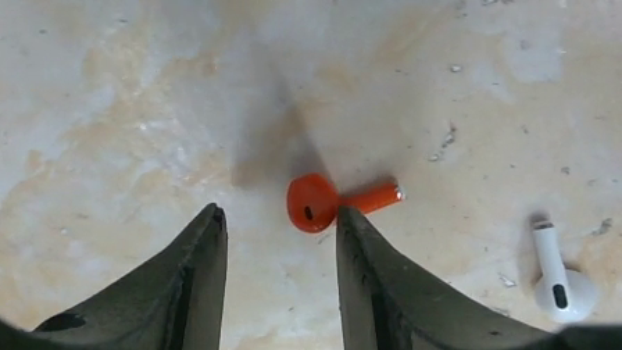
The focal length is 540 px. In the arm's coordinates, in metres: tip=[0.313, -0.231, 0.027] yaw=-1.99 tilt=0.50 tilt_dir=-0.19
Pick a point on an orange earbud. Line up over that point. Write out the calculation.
Orange earbud: pixel (314, 199)
Going straight down, the gripper lands at: (286, 205)
Gap right in the image ≈ 0.008 m
Gap up in the image ≈ 0.002 m
Image right, in the arm's axes = (cos(yaw), sin(yaw)) = (cos(-1.99), sin(-1.99)) = (-0.407, -0.913)
Image up, in the arm's axes = (-sin(yaw), cos(yaw)) = (0.913, -0.407)
Move = gap right × image right + gap up × image up = 0.008 × (-0.407, -0.913) + 0.002 × (0.913, -0.407) = (-0.001, -0.008) m
Target = tip + move = (0.313, -0.231) + (-0.001, -0.008) = (0.312, -0.239) m
Length of the move = √((-0.001)² + (-0.008)²) = 0.008 m
Lined up to begin with (within 0.02 m)? 0.008 < 0.02, so yes
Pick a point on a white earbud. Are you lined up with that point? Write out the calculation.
White earbud: pixel (567, 292)
Going straight down, the gripper lands at: (286, 205)
Gap right in the image ≈ 0.079 m
Gap up in the image ≈ -0.021 m
Image right, in the arm's axes = (cos(yaw), sin(yaw)) = (cos(-1.99), sin(-1.99)) = (-0.407, -0.913)
Image up, in the arm's axes = (-sin(yaw), cos(yaw)) = (0.913, -0.407)
Move = gap right × image right + gap up × image up = 0.079 × (-0.407, -0.913) + (-0.021) × (0.913, -0.407) = (-0.051, -0.064) m
Target = tip + move = (0.313, -0.231) + (-0.051, -0.064) = (0.262, -0.295) m
Length of the move = √((-0.051)² + (-0.064)²) = 0.082 m
Lined up (within 0.02 m)? 0.082 ≥ 0.02, so no
